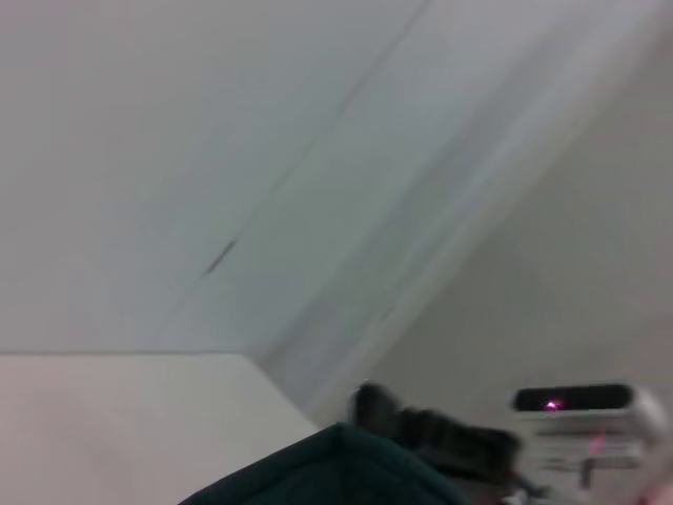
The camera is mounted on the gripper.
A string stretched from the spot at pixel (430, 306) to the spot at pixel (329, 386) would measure 37.8 cm.
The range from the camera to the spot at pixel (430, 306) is 155.7 cm.
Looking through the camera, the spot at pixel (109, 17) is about 34.8 cm away.
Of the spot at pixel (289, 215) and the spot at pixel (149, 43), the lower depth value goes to the spot at pixel (149, 43).
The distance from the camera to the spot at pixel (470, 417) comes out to 151.3 cm.
